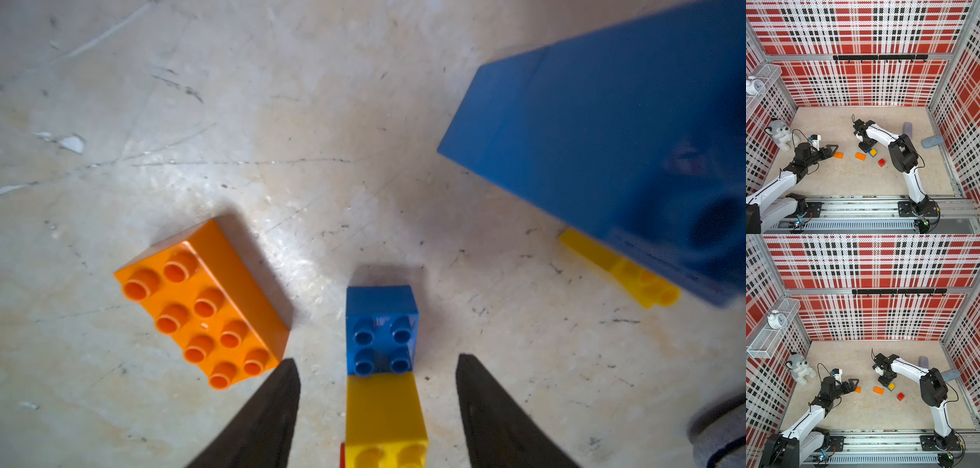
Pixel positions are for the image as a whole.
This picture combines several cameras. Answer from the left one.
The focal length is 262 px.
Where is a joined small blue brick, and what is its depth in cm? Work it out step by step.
Position in the image: (381, 328)
Endpoints: (345, 331), (417, 331)
Size in the image = 417 - 345 = 72 px
Physical size ≈ 3.1 cm
Depth = focal length · physical size / size in the image = 262 · 3.1 / 72 = 11.3 cm
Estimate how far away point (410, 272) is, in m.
0.128
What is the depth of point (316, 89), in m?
0.096
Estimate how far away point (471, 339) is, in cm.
14.8
